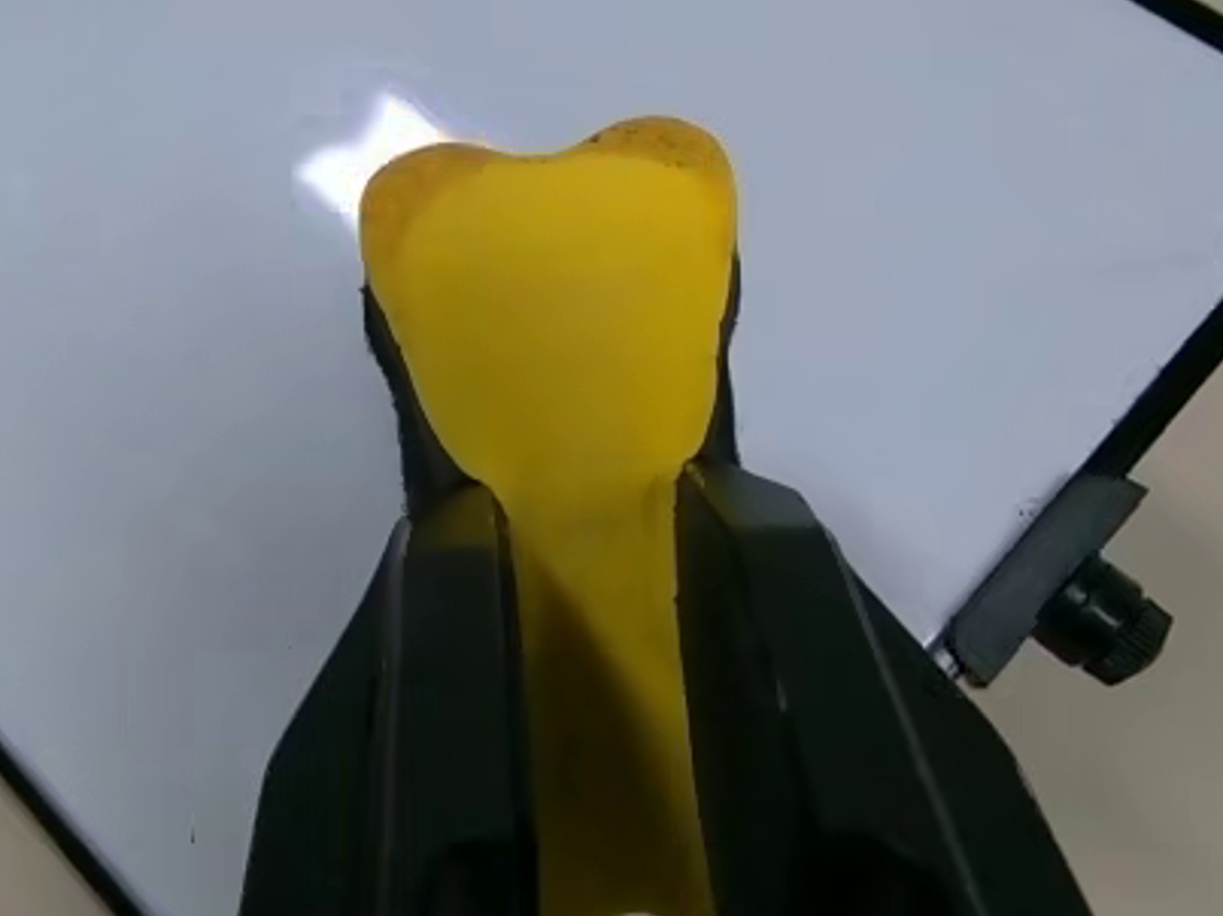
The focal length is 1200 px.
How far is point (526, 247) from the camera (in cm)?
10.4
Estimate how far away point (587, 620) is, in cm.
9.6
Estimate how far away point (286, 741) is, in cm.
7.1
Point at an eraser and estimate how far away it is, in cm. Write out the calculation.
Pixel: (547, 271)
Edge pixels: (541, 154), (627, 913)
Apparent span = sqrt((627 - 541)**2 + (913 - 154)**2) = 764 px
Real span ~ 6.4 cm
Depth = focal length * real span / apparent span = 1200 * 6.4 / 764 = 10.1 cm
